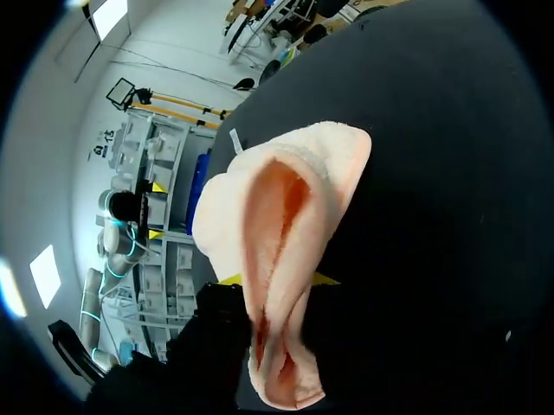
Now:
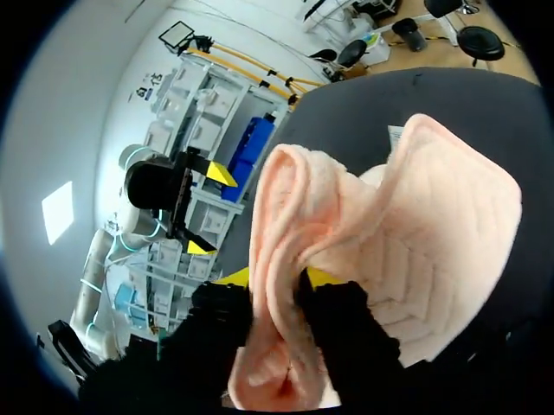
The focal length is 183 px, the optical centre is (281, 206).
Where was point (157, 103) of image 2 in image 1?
[113, 158]
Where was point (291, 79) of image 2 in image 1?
[224, 112]
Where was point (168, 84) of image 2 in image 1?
[120, 139]
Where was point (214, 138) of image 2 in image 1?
[168, 182]
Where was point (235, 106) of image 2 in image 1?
[181, 148]
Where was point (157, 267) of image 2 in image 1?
[149, 314]
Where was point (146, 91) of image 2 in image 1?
[102, 148]
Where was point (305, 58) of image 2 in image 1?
[233, 90]
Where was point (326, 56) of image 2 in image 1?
[246, 85]
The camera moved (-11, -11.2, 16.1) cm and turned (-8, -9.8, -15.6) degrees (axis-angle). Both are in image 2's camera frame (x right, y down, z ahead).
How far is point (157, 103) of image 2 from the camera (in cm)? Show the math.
Match in image 1: (113, 158)
Lens distortion: too large to triangulate
Estimated depth: about 130.1 cm
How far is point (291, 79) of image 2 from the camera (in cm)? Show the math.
Match in image 1: (224, 112)
Lens distortion: too large to triangulate
Estimated depth: about 156.0 cm
